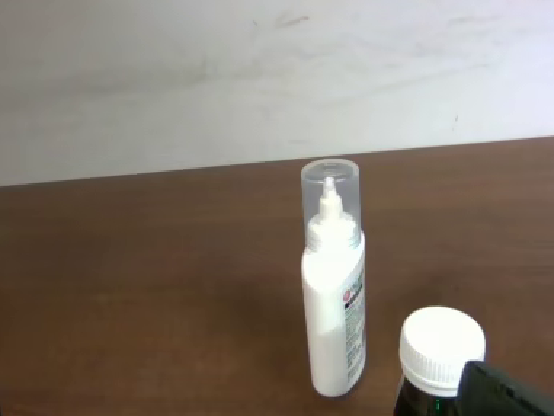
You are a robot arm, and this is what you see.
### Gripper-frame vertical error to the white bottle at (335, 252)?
Down: 2.0 inches.

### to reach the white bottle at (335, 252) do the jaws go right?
Yes.

